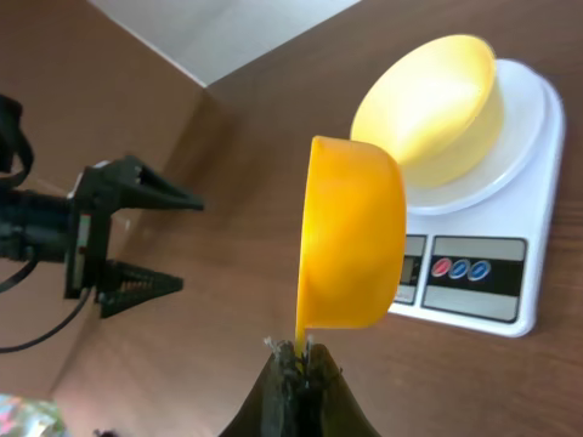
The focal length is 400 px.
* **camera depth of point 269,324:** 42.8 centimetres
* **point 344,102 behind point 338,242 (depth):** 42.2 centimetres
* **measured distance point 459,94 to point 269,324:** 29.2 centimetres
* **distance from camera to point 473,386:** 25.1 centimetres
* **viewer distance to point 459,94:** 31.2 centimetres
